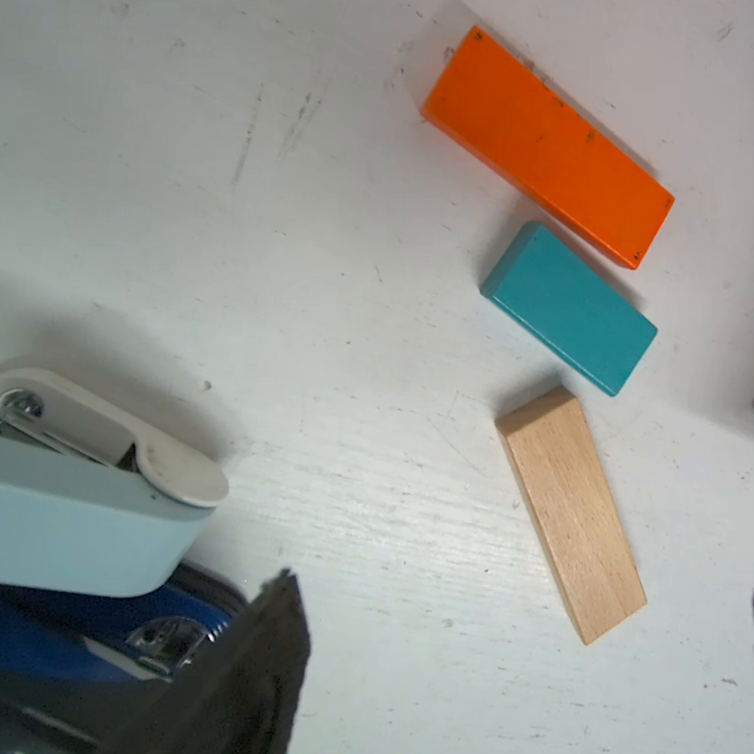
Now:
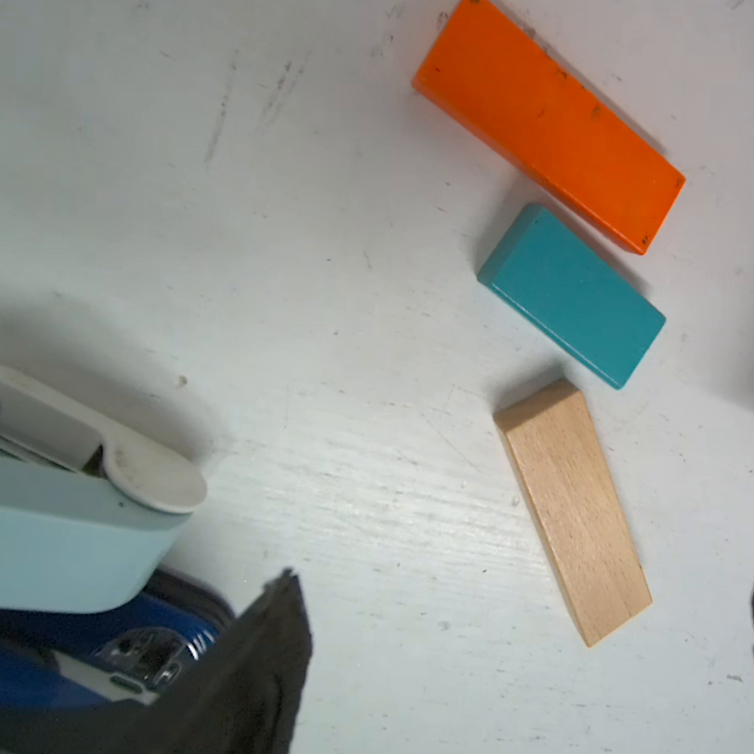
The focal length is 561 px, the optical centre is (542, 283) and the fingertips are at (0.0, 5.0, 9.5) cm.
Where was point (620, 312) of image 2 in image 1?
[615, 324]
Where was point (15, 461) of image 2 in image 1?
[59, 455]
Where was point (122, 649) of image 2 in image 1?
[147, 638]
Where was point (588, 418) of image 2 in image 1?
[585, 424]
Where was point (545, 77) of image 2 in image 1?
[543, 105]
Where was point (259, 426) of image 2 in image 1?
[276, 429]
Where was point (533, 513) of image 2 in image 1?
[533, 515]
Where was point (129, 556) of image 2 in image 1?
[159, 545]
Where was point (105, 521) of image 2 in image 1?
[139, 511]
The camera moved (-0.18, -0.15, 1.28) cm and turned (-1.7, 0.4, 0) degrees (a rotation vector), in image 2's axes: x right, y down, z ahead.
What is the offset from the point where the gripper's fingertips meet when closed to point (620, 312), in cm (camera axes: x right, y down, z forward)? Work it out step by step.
Same point in image 1: (615, 324)
Lens distortion: small
Corrected for the turn = (615, 324) rotated by (1.7, -0.4, 0) degrees = (611, 307)
Disparity in x = 611 - 620 = -9 px, too small to triangulate
Estimated depth ≈ 18.8 cm
Right of the camera = (x - centre x) × depth / focal length = (620 - 542) × 18.8 / 561 = 2.6 cm
Down from the camera = (y - centre y) × depth / focal length = (312 - 283) × 18.8 / 561 = 1.0 cm
Offset = (right, down, depth) - fingertips = (2.6, 1.0, 18.8) - (0.0, 5.0, 9.5) = (2.6, -4.0, 9.3) cm
Would closing now pinch that exact spot? no
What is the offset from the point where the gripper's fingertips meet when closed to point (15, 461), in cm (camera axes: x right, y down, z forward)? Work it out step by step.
Same point in image 1: (59, 455)
Lens distortion: small
Corrected for the turn = (59, 455) rotated by (1.7, -0.4, 0) degrees = (56, 438)
Disparity in x = 56 - 15 = 41 px
Pixels from centre = 56 - 542 = -486 px
Depth = (focal length × move right - pixels from centre × move ahead) / disparity = (561 × (-0.18) - (-486) × 1.28) / 41 = (-100.98 - (-622.08)) / 41 = 521.1 / 41 = 12.7 cm
Right of the camera ≈ -12.0 cm
Down from the camera ≈ 3.8 cm
Offset = (right, down, depth) - fingertips = (-12.0, 3.8, 12.7) - (0.0, 5.0, 9.5) = (-12.0, -1.2, 3.2) cm
Would closing now pinch that exact spot? no
